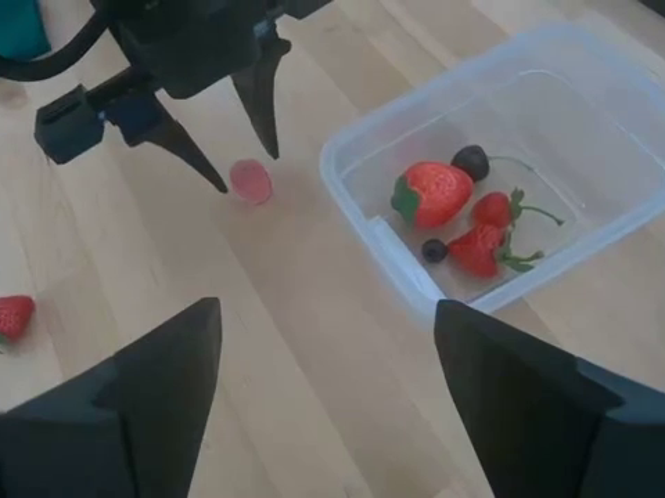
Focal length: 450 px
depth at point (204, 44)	19.6cm
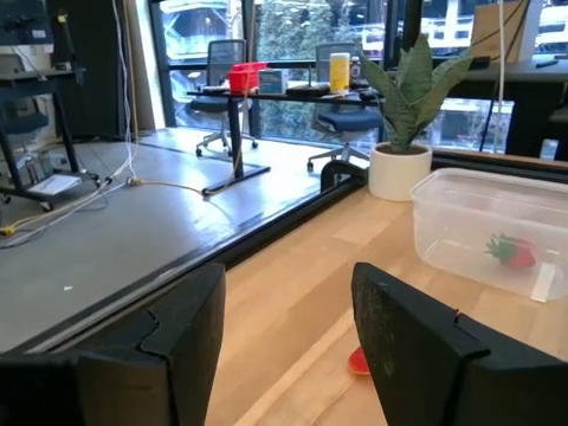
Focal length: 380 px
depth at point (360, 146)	356.7cm
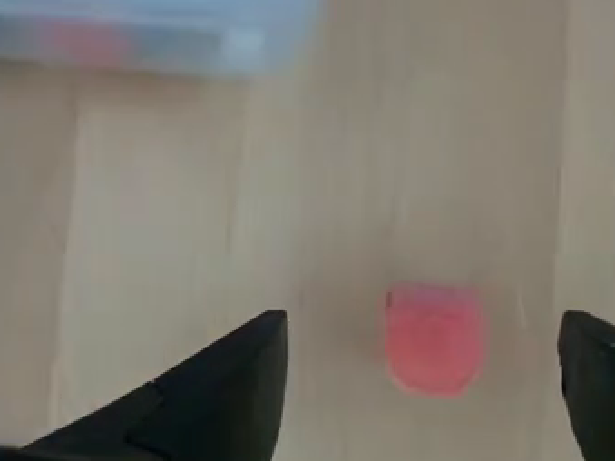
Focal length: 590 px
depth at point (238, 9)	8.7cm
